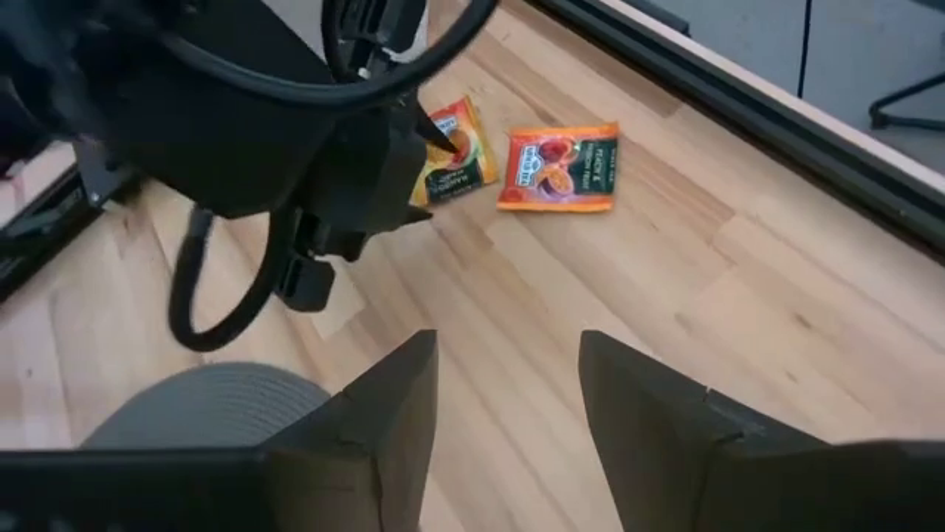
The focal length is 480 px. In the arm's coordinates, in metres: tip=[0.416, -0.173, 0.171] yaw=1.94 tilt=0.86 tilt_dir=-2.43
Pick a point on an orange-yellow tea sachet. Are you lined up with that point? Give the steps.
Orange-yellow tea sachet: at (563, 157)
Where the gripper would land if lowered straight down: (604, 431)
Gap right in the image ≈ -0.006 m
Gap up in the image ≈ 0.175 m
Image right, in the arm's axes = (cos(yaw), sin(yaw)) = (cos(1.94), sin(1.94)) = (-0.361, 0.933)
Image up, in the arm's axes = (-sin(yaw), cos(yaw)) = (-0.933, -0.361)
Move = gap right * image right + gap up * image up = -0.006 * (-0.361, 0.933) + 0.175 * (-0.933, -0.361) = (-0.161, -0.069) m
Target = tip + move = (0.416, -0.173) + (-0.161, -0.069) = (0.255, -0.242) m
Length of the move = sqrt((-0.161)^2 + (-0.069)^2) = 0.175 m
Lined up (within 0.02 m)? 0.175 >= 0.02, so no
